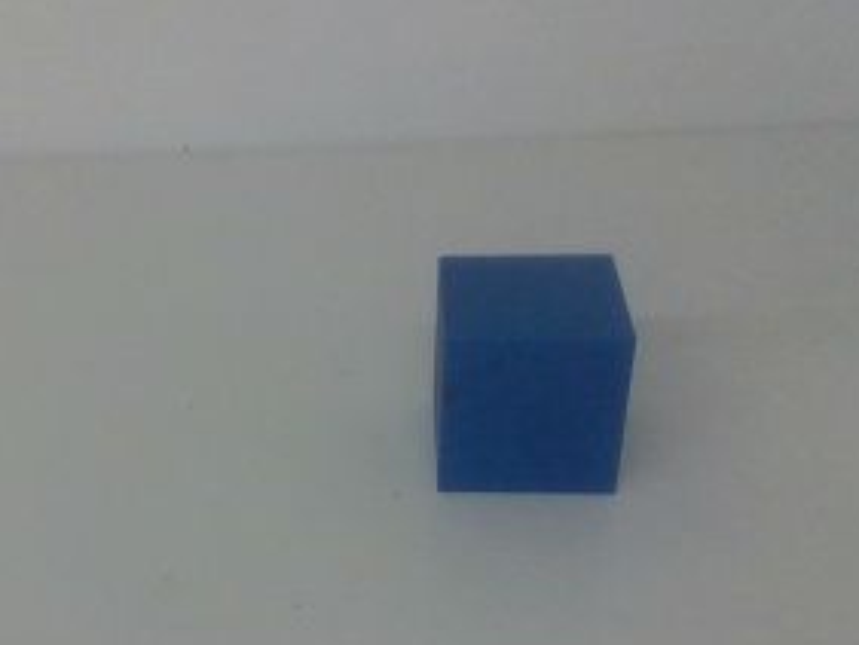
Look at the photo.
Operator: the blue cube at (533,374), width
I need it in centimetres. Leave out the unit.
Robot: 4.9
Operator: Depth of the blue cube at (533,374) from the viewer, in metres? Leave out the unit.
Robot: 0.356
